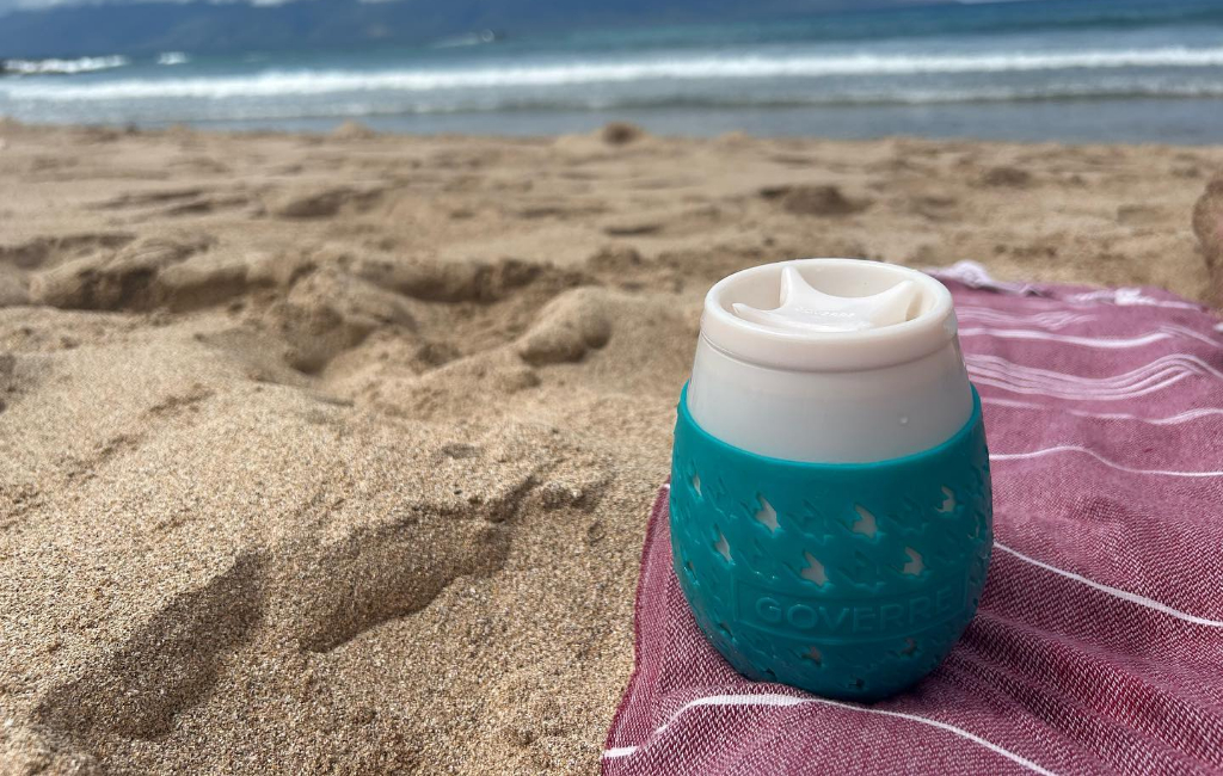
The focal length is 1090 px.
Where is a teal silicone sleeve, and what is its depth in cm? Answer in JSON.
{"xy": [831, 558], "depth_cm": 31.7}
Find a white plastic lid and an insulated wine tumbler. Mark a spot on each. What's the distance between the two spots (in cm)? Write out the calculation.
White plastic lid: at (829, 362), depth ≈ 30.1 cm
Insulated wine tumbler: at (831, 475), depth ≈ 30.9 cm
Offset across the image ≈ 3.2 cm
Depth offset = 30.9 - 30.1 = 0.8 cm
Total distance = √(offset across the image² + depth offset²) = √(3.2² + 0.8²) = 3.3 cm
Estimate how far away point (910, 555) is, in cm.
31.8
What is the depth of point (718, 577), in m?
0.338
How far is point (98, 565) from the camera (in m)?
0.399
